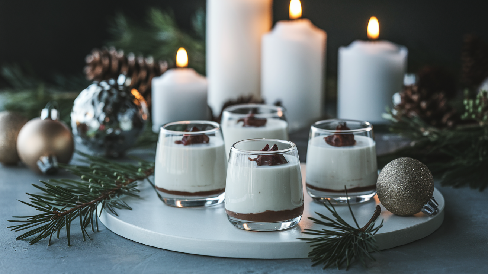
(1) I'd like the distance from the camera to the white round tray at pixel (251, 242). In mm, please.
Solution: The camera is 550 millimeters from the white round tray at pixel (251, 242).
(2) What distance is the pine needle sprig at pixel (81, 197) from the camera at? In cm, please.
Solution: Close to 62.2 centimeters.
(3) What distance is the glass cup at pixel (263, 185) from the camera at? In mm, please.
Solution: 564 millimeters, roughly.
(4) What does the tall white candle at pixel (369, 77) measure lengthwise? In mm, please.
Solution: Estimated 123 millimeters.
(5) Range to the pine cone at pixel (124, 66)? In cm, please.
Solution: Maybe 97.7 centimeters.
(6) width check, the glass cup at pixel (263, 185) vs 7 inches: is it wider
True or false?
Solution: false
